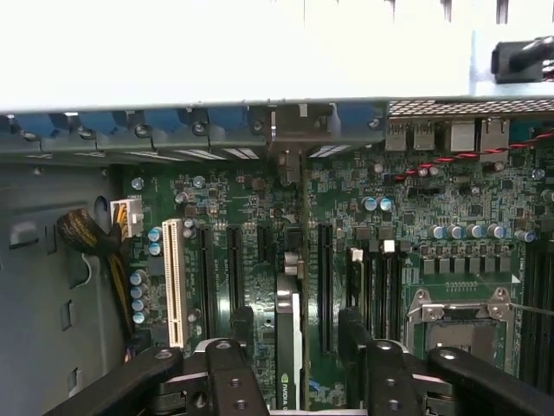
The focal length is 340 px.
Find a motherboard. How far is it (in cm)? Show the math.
Position in the image: (404, 231)
Edge pixels: (132, 304), (540, 233)
Size in the image = √((540 − 132)² + (304 − 233)²) = 414 px
Physical size ≈ 28.1 cm
Distance = focal length × physical size / size in the image = 340 × 28.1 / 414 = 23.1 cm
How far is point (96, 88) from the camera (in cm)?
7.8
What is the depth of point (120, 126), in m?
0.112
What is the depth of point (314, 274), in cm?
23.3
